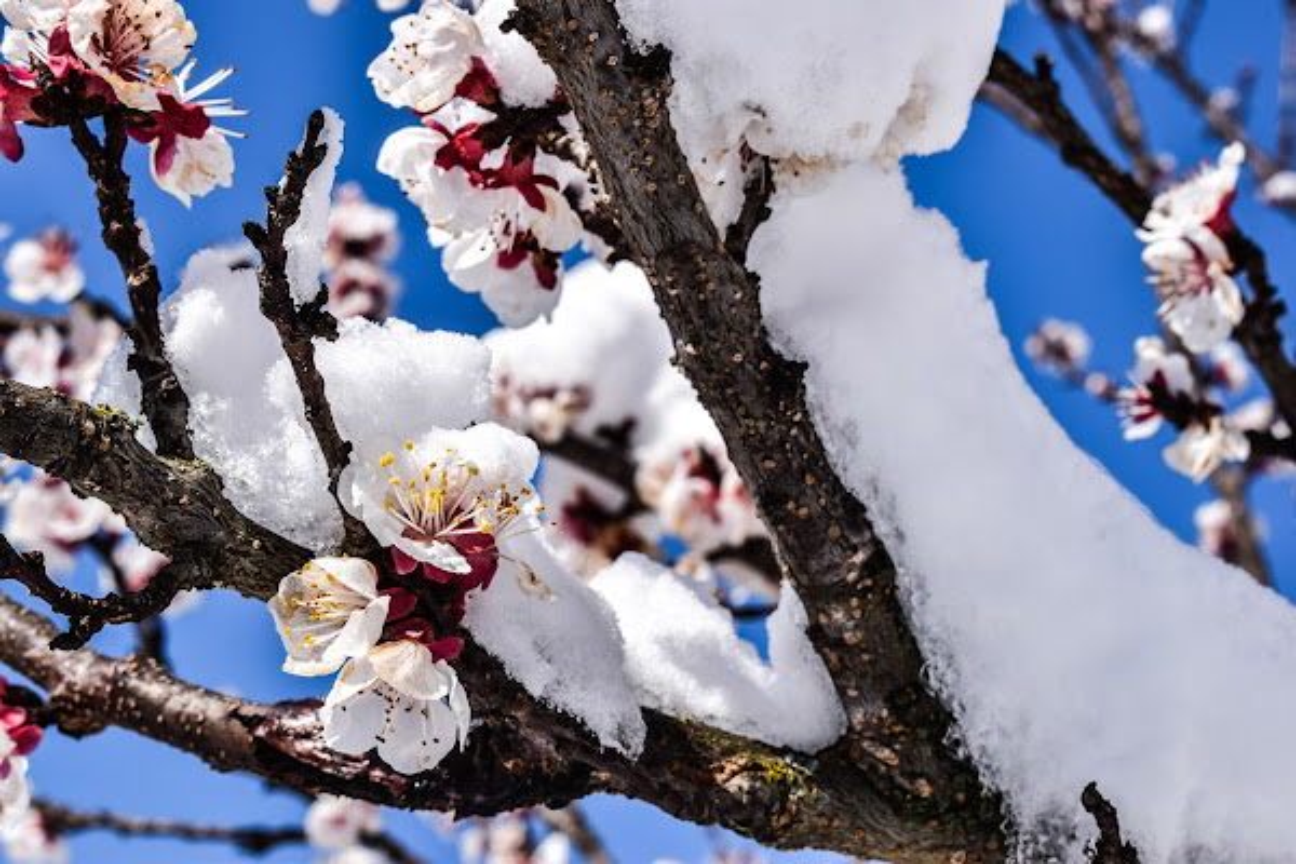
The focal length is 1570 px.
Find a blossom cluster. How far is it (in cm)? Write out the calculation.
Pixel: (383, 623)
Edges: (348, 752), (474, 428)
Apparent size = sqrt((474 - 348)**2 + (752 - 428)**2) = 348 px
Actual size ~ 5.0 cm
Depth = focal length * actual size / apparent size = 1570 * 5.0 / 348 = 22.6 cm
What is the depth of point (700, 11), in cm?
24.2
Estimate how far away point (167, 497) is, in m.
0.224
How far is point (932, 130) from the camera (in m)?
0.258
